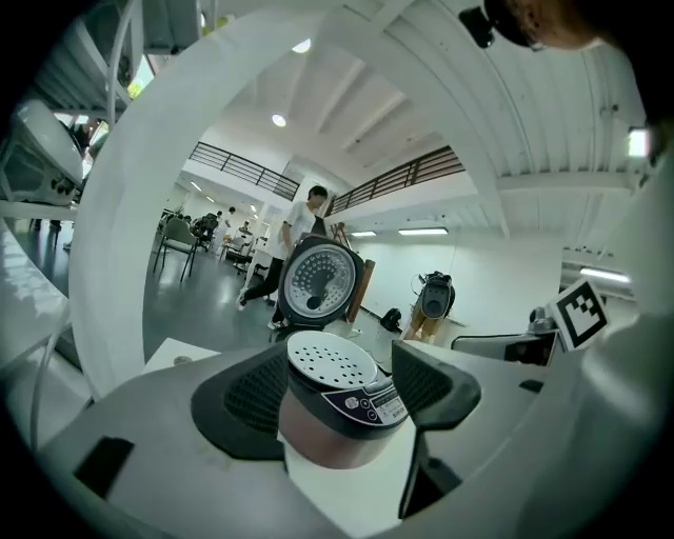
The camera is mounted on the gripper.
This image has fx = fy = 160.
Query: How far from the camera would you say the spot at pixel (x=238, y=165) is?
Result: 429.7 cm
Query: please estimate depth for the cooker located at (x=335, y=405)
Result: 17.9 cm
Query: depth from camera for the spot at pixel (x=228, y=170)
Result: 415.4 cm
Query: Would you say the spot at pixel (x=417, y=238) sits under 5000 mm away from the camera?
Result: yes
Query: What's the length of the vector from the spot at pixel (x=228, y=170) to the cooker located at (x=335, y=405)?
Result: 648.4 cm
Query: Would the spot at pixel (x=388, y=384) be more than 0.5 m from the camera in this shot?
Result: no
